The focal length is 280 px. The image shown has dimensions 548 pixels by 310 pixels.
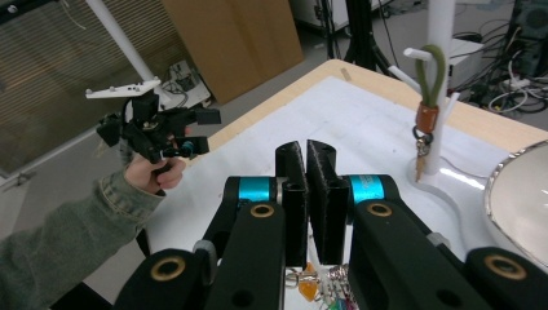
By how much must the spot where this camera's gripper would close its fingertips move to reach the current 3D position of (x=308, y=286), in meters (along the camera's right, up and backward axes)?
(0.033, -0.156, -0.233)

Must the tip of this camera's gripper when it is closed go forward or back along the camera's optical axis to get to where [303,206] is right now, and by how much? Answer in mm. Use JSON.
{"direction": "back", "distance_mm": 31}

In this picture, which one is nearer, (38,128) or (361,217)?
(361,217)

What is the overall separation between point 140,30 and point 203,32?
720 mm

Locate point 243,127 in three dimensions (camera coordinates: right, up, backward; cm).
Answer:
(-7.2, 6.4, -66.3)

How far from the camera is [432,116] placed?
0.986 ft

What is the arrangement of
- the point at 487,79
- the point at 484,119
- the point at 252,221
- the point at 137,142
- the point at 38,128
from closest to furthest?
1. the point at 252,221
2. the point at 137,142
3. the point at 484,119
4. the point at 487,79
5. the point at 38,128

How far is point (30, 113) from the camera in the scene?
215.9cm

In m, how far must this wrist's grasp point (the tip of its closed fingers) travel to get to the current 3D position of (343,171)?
0.357

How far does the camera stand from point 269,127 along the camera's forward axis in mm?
603

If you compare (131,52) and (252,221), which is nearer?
(252,221)

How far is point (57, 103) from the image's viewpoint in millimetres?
2205

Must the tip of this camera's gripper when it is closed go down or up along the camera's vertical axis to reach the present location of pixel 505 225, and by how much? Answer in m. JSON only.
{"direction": "down", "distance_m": 0.069}

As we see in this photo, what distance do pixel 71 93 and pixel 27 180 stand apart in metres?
0.783

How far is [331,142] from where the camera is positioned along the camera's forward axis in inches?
19.95

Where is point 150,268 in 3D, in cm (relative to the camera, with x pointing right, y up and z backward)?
(-2.4, -2.2, -5.4)

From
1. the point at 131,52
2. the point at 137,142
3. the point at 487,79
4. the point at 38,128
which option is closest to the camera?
the point at 137,142

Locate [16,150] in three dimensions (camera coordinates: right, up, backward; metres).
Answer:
(-2.083, 0.031, -2.253)

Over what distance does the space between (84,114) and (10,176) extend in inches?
30.87

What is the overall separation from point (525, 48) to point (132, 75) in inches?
100.32

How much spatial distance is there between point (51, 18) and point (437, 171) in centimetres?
251.3

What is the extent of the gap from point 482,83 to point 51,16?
265.8 cm

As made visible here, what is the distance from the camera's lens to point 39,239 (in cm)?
36.7

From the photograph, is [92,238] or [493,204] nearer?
[493,204]

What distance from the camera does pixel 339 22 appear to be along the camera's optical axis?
2.036 meters

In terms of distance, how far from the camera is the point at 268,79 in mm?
2126

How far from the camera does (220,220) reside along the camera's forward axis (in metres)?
0.077
